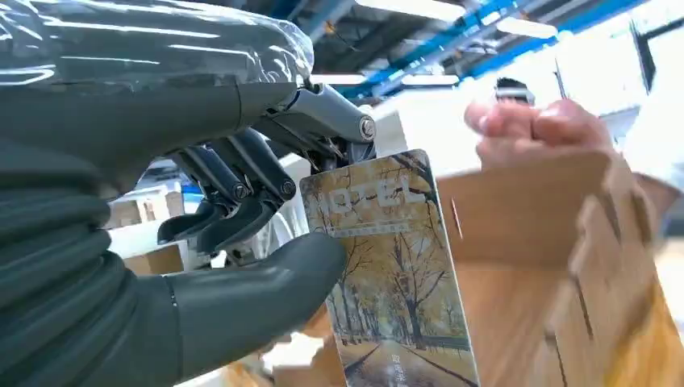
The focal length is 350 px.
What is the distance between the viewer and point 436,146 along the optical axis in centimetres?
44.6

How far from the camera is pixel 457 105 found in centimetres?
48.3

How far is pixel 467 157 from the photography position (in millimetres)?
477
